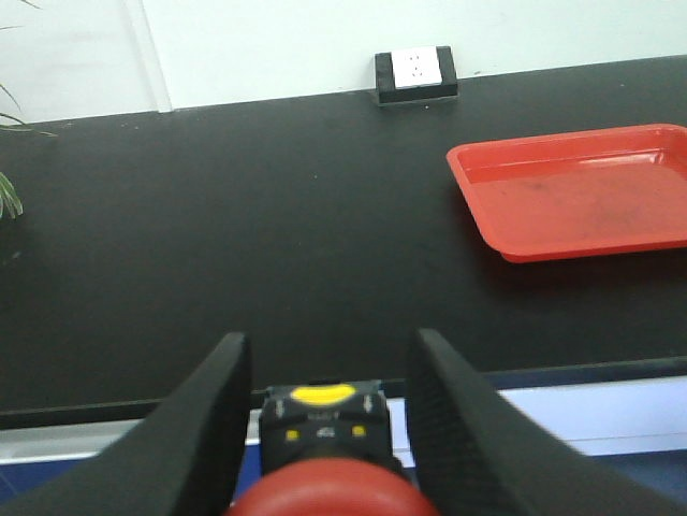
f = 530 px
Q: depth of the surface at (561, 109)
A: The surface at (561, 109) sits about 89.3 cm away.
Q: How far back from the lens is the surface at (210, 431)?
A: 8.1 cm from the camera.
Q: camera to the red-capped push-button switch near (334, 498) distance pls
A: I'd say 9.8 cm.
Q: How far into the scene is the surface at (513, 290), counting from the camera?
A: Approximately 54.2 cm.
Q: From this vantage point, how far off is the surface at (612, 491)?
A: It's roughly 6.3 cm from the lens.
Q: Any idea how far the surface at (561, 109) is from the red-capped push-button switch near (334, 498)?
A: Close to 91.9 cm.
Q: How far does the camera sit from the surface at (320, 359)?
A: The camera is 49.2 cm from the surface at (320, 359).
